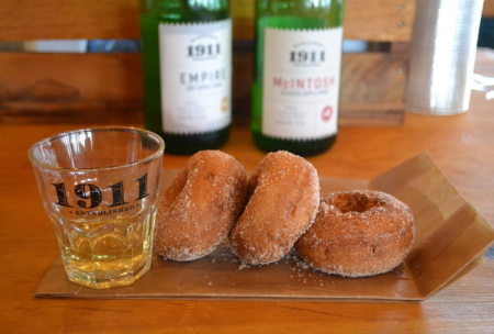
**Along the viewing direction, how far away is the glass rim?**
572 mm

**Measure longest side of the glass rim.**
83 mm

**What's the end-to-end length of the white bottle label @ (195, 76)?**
93 mm

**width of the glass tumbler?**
70 mm

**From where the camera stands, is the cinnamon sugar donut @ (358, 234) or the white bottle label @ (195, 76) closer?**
the cinnamon sugar donut

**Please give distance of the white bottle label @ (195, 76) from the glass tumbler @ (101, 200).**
236 mm

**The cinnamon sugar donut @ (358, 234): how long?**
75 mm

